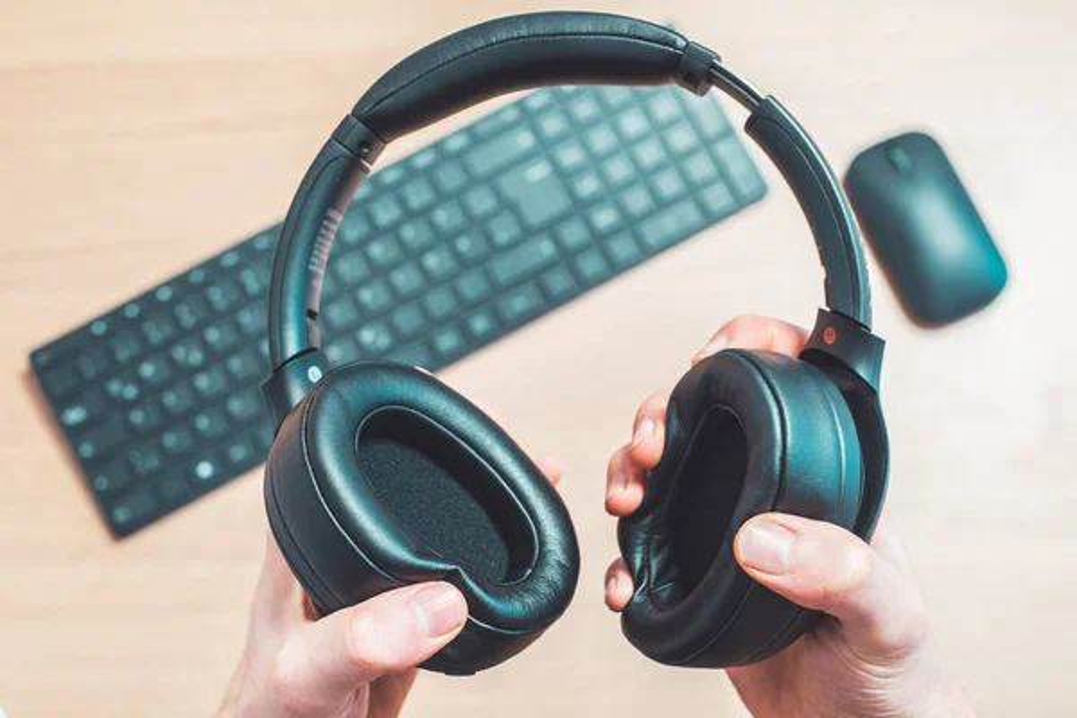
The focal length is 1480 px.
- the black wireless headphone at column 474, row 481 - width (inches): 9
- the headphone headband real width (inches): 7
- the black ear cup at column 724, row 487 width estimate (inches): 3
